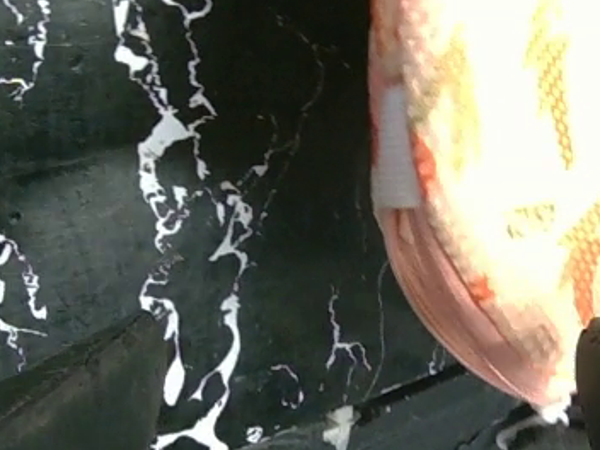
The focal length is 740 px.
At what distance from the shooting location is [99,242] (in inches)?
7.28

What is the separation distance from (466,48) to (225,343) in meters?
0.122

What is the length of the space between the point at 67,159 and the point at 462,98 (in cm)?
9.1

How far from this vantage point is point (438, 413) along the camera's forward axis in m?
0.309

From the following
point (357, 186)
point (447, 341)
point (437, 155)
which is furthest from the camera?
point (357, 186)

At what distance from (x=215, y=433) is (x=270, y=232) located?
0.221 feet

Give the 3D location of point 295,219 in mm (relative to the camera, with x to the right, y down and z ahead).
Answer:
(-1, -2, 220)

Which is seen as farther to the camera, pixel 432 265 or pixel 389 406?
pixel 389 406

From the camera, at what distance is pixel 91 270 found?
187mm

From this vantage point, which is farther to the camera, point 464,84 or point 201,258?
point 201,258

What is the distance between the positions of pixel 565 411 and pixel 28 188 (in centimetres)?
13.2

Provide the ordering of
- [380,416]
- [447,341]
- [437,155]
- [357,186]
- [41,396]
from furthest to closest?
[380,416], [357,186], [447,341], [437,155], [41,396]

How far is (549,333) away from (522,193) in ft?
0.103

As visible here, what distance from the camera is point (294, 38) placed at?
7.76 inches

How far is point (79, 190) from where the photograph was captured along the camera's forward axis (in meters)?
0.177

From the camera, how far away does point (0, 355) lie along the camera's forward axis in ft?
0.593

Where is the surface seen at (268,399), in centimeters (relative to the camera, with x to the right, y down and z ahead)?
(-1.0, 5.7, 24.2)

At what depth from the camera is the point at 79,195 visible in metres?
0.178

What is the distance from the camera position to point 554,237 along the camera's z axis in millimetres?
155

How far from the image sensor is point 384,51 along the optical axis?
135 mm

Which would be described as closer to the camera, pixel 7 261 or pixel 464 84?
pixel 464 84

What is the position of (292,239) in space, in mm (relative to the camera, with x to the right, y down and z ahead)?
(-2, 4, 222)

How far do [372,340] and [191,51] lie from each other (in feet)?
0.418
